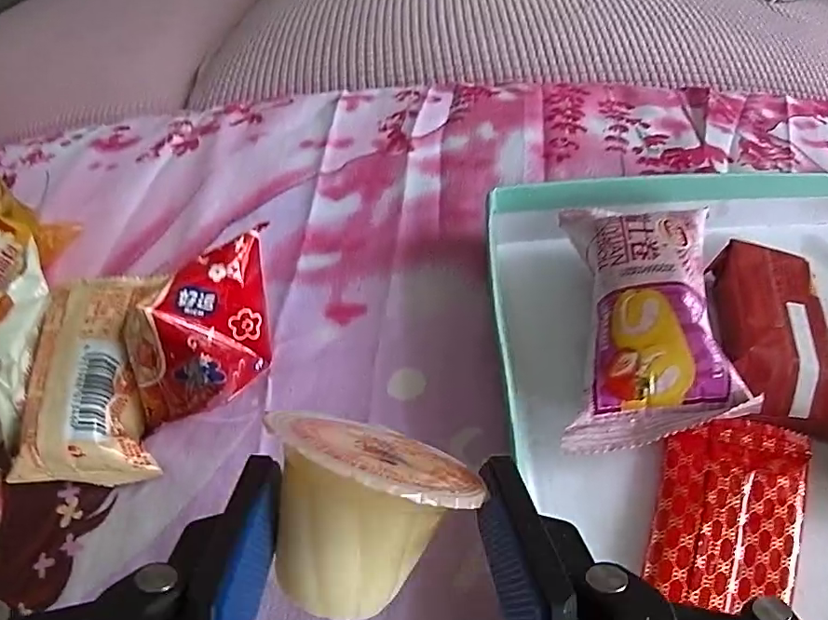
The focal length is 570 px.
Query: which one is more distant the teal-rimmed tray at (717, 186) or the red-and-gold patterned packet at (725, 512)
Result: The teal-rimmed tray, by depth.
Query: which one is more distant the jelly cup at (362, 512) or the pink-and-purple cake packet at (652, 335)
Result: The pink-and-purple cake packet, by depth.
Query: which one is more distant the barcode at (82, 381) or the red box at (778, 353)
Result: The barcode, by depth.
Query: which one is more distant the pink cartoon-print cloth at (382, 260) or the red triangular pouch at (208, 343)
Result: The pink cartoon-print cloth, by depth.
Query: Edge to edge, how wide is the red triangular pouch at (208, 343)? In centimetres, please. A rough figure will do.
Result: 5 cm, roughly.
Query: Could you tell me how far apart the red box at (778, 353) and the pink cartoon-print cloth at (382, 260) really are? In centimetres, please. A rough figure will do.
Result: Estimated: 17 cm.
